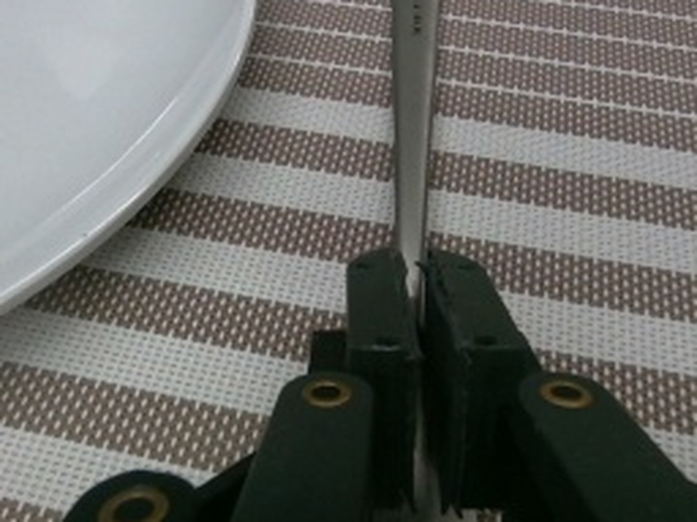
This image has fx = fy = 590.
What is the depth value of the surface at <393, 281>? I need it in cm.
8.9cm

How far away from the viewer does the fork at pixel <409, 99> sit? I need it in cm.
13.9cm

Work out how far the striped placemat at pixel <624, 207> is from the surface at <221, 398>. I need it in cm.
9.4cm

